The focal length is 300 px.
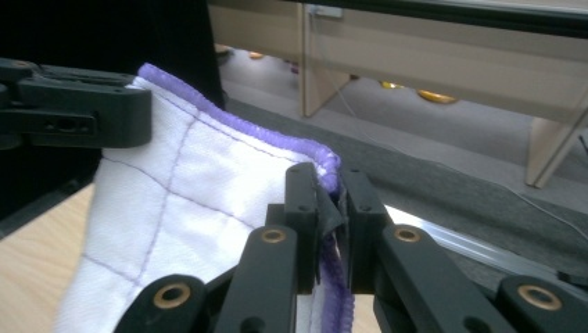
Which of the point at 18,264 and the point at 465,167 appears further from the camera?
the point at 465,167

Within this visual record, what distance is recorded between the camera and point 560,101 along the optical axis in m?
1.096

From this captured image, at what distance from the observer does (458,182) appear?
52.81 inches

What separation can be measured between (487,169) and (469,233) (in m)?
0.417

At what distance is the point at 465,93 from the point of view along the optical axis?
4.123 feet

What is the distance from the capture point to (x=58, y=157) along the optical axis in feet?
3.958

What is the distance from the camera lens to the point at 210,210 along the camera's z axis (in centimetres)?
15.2

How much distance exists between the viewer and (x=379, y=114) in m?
1.759

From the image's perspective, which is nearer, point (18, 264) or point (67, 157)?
point (18, 264)

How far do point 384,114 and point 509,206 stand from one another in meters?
0.788

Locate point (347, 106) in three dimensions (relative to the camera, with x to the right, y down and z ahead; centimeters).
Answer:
(32.9, -36.7, 183.8)

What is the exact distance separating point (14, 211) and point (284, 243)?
1.540 meters

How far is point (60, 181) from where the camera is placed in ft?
4.097

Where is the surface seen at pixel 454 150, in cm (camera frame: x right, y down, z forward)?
(80.8, -8.0, 150.8)

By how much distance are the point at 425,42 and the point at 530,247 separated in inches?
34.41

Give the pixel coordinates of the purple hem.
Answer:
(332,169)

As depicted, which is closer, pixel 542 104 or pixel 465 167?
pixel 542 104

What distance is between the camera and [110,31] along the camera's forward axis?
42.22 inches
